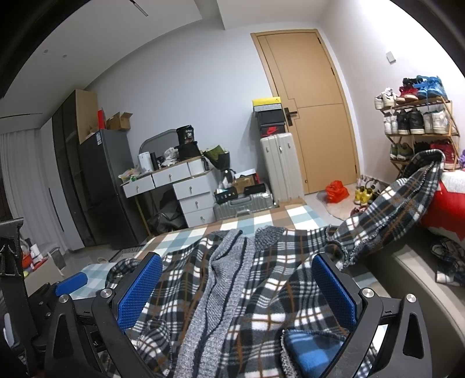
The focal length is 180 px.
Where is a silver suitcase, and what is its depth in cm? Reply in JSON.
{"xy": [246, 205], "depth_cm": 125.1}
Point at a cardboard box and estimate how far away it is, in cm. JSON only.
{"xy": [118, 122], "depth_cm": 155.3}
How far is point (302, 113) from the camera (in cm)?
162.6
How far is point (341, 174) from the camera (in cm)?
177.9
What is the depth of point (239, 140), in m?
1.76
